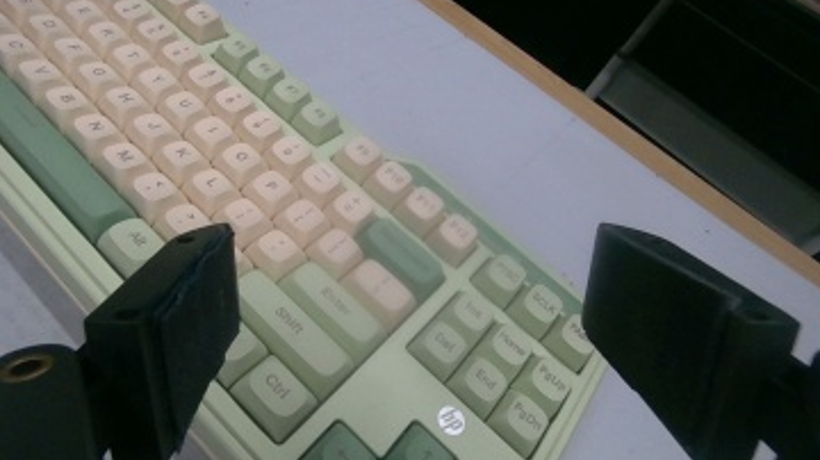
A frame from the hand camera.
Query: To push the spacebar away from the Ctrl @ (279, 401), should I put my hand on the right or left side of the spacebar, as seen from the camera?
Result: right
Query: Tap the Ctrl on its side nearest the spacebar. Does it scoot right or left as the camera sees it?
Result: right
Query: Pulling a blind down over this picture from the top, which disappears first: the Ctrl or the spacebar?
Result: the spacebar
